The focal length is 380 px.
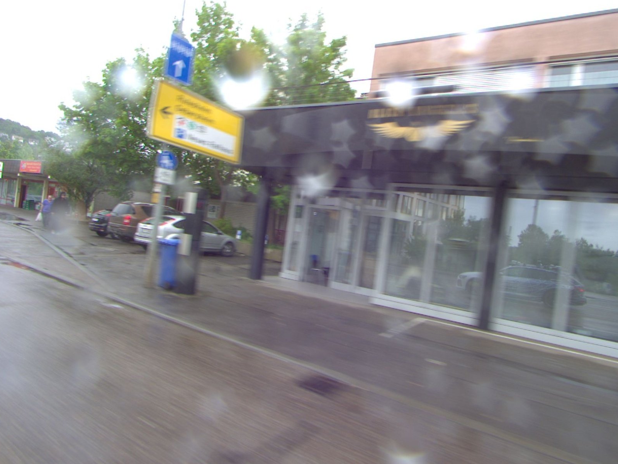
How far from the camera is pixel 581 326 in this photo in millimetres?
7031

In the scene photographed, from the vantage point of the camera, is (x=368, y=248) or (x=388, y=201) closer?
(x=388, y=201)

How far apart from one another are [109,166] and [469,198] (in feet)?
77.9

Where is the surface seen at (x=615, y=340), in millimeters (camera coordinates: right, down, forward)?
(5633, 1922, 6648)

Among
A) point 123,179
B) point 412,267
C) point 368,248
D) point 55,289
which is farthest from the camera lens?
point 123,179

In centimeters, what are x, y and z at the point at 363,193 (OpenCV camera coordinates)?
(156, -104, 1084)

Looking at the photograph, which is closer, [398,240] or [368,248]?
[398,240]

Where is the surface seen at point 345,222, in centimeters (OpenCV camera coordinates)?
(108, -26, 1111)

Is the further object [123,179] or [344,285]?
[123,179]

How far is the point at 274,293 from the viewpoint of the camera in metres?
9.41

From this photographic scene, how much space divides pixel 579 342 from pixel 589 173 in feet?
10.2

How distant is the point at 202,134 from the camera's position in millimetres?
8876

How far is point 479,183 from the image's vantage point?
8.03m

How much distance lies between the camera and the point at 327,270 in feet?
45.2

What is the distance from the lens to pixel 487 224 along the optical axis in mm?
7911

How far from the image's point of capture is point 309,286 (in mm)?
11247

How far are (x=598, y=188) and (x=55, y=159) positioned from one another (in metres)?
29.5

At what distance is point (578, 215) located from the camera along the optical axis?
7.08m

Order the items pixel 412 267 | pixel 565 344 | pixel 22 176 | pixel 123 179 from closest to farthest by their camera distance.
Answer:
1. pixel 565 344
2. pixel 412 267
3. pixel 123 179
4. pixel 22 176

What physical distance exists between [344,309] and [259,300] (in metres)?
1.86

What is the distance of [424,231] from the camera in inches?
345

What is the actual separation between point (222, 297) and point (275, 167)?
3321 millimetres

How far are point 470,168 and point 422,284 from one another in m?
2.96
